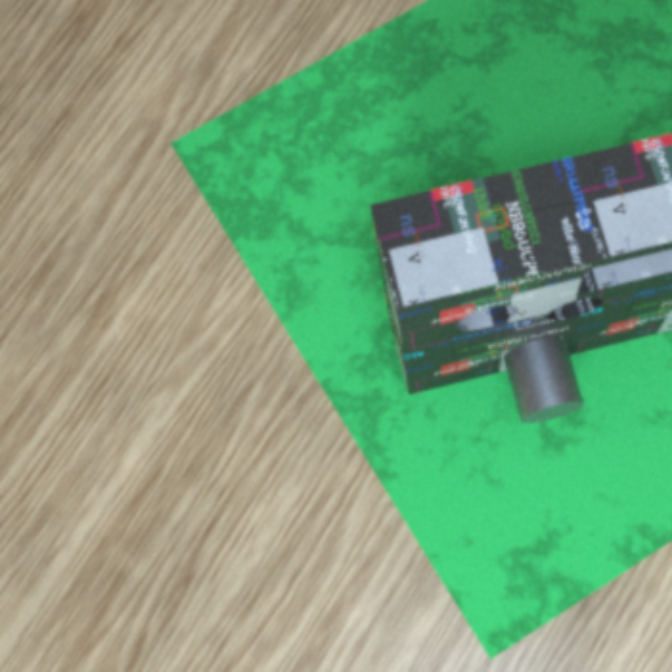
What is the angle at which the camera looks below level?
72 deg

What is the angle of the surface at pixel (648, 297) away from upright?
0 deg

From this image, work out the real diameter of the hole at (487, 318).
3.5 centimeters

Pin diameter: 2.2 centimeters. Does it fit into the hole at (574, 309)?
yep

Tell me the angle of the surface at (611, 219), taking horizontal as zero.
0 deg

